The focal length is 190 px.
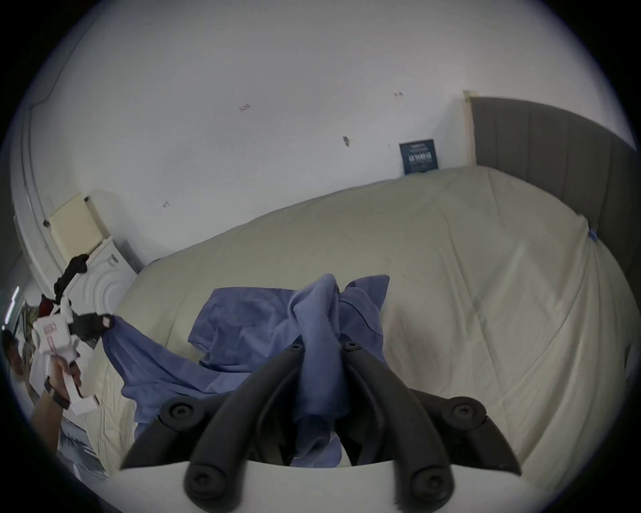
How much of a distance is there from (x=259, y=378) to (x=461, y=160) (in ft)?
3.523

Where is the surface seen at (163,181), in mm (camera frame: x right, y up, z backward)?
(-820, 394, -713)

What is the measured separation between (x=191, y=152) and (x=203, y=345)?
0.825 metres

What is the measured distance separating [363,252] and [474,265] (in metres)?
0.220

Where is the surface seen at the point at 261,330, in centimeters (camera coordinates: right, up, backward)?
(-9.3, -11.6, -27.5)

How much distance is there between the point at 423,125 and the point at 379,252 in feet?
2.253

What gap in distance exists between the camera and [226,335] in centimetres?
29.4

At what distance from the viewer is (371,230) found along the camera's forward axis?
1.432ft

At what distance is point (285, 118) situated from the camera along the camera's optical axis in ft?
2.002

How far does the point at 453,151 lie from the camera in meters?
0.660

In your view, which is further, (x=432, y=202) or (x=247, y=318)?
(x=432, y=202)

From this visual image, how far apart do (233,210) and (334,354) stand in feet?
2.956

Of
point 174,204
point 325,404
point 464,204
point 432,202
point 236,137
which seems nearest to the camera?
point 325,404

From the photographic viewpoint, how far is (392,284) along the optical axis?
0.985 ft

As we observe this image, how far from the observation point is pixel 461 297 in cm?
23.2

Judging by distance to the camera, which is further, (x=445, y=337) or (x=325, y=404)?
(x=445, y=337)

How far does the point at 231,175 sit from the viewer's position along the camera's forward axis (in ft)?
2.419

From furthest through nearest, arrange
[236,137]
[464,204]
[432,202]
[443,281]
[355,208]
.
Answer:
[236,137], [355,208], [432,202], [464,204], [443,281]

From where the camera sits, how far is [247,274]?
0.460m

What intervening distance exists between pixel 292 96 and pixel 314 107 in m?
0.098

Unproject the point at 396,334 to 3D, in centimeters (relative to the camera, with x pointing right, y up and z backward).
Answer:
(10.5, -10.7, -23.4)

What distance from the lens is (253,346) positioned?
9.89 inches
